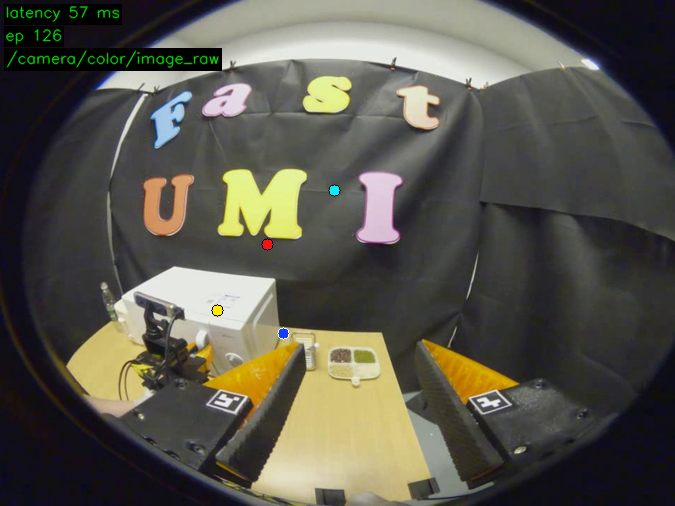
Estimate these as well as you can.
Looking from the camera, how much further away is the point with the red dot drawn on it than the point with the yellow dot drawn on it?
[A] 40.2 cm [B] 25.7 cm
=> A
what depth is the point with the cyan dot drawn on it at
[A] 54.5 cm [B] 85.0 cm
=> B
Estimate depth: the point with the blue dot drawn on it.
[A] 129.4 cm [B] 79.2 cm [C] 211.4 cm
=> B
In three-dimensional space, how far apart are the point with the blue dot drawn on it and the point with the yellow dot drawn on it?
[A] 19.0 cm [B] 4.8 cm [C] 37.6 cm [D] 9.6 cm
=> C
